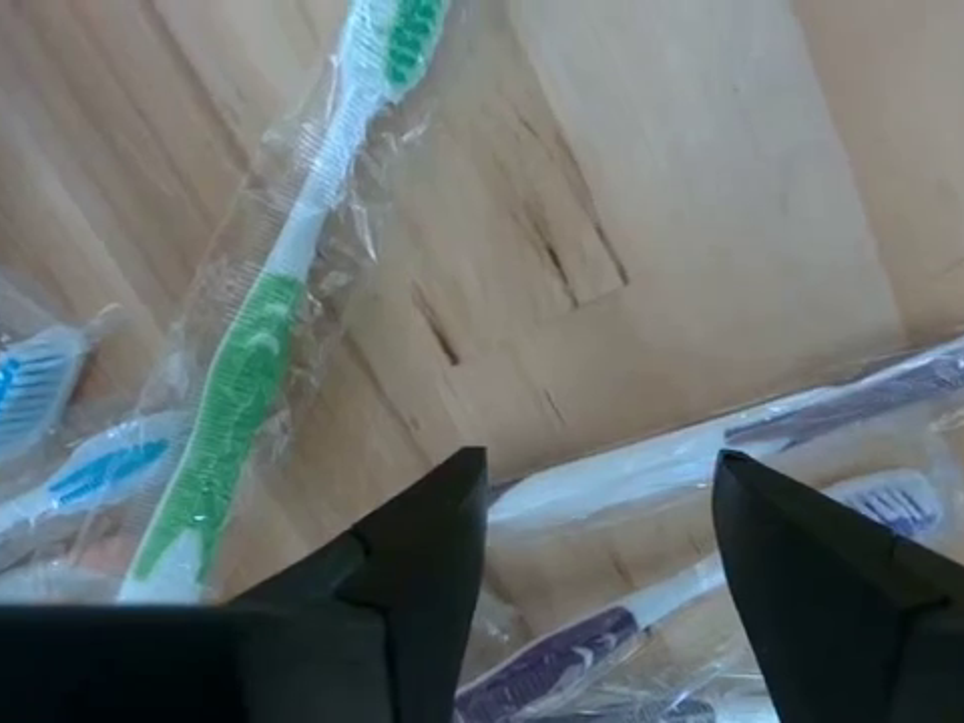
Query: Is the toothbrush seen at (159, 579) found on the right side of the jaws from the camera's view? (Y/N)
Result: N.
